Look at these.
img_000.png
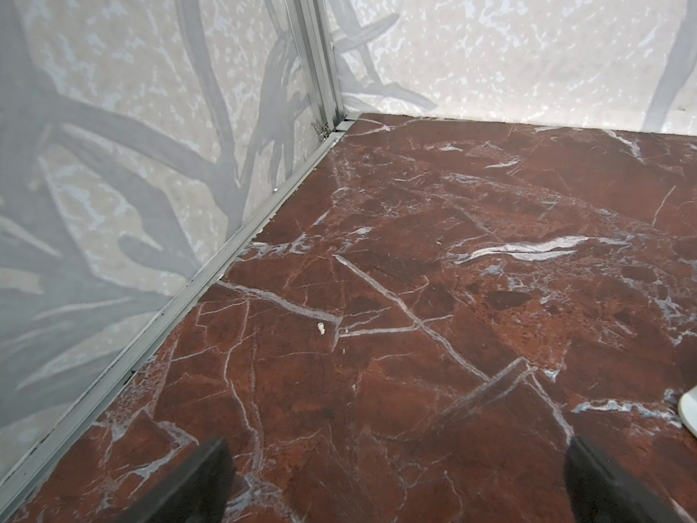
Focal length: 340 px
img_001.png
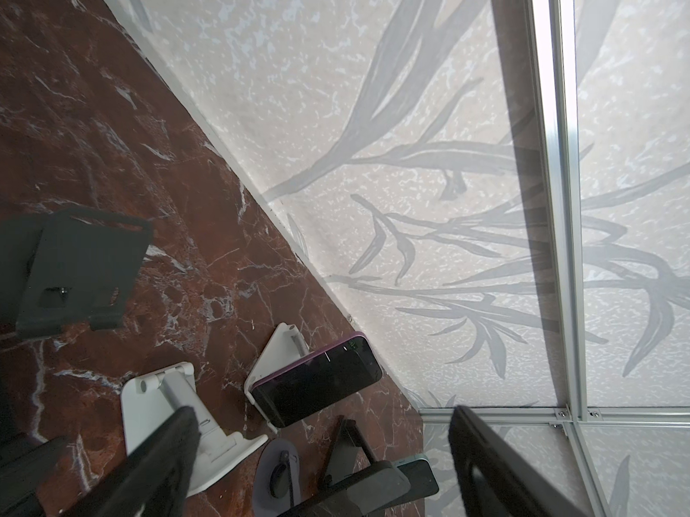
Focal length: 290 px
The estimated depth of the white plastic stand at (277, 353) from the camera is 39.3cm.
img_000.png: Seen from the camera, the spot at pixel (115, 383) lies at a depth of 23.5cm.
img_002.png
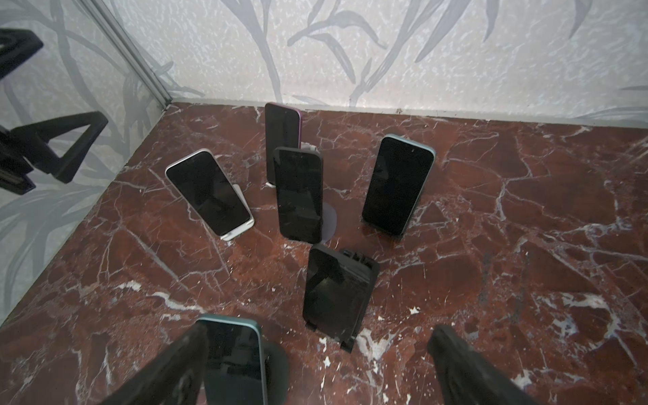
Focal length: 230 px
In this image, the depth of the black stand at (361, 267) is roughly 23.1cm.
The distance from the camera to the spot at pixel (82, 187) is 55.1cm.
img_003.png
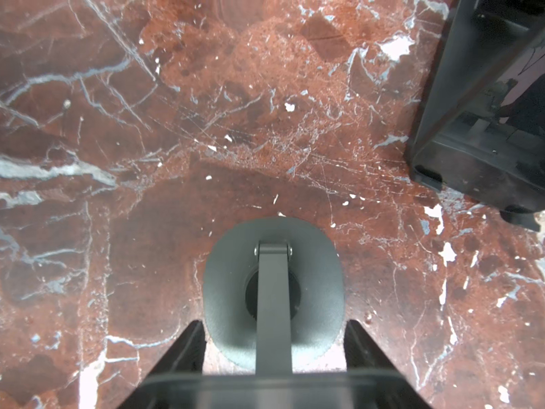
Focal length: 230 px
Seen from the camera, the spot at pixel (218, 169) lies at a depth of 14.1cm.
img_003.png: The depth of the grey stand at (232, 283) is 13.2cm.
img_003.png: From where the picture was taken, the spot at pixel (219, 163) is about 14.1cm away.
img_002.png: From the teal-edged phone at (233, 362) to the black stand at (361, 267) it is 15.9cm.
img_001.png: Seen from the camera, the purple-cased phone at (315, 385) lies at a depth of 33.6cm.
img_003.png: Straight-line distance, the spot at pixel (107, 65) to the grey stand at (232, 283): 14.9cm.
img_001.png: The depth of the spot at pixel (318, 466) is 43.2cm.
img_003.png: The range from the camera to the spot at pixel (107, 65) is 14.5cm.
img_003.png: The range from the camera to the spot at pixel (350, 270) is 13.7cm.
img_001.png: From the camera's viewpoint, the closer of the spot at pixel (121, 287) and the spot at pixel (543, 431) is the spot at pixel (121, 287).
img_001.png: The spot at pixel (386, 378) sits 72.5cm from the camera.
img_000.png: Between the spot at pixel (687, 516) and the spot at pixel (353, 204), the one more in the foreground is the spot at pixel (687, 516).
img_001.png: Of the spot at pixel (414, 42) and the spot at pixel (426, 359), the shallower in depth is the spot at pixel (414, 42).
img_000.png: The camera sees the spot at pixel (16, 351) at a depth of 25.5cm.
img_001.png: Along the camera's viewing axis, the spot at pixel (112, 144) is 26.9cm out.
